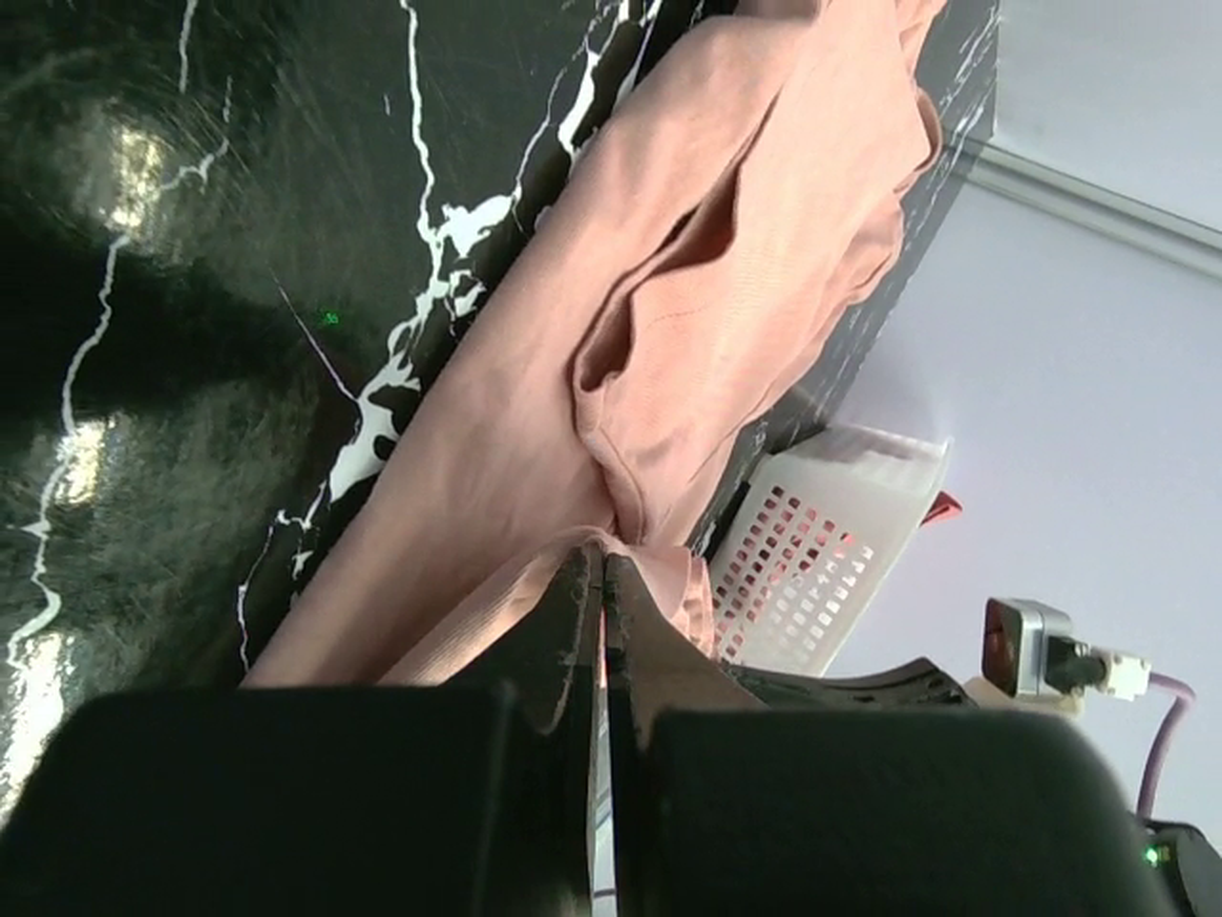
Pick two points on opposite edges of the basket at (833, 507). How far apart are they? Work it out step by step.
Physical size ≈ 10.3 cm
Edges: (749, 495), (880, 579)
Apparent size = sqrt((880 - 749)^2 + (579 - 495)^2) = 156 px
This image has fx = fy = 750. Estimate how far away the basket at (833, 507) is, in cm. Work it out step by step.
Distance = focal length * physical size / apparent size = 750 * 10.3 / 156 = 49.5 cm
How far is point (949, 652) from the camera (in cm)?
76.2
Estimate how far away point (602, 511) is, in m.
0.261
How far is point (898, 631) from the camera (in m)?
0.782
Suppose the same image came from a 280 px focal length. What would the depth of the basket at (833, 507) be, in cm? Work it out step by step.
Distance = focal length * physical size / apparent size = 280 * 10.3 / 156 = 18.5 cm
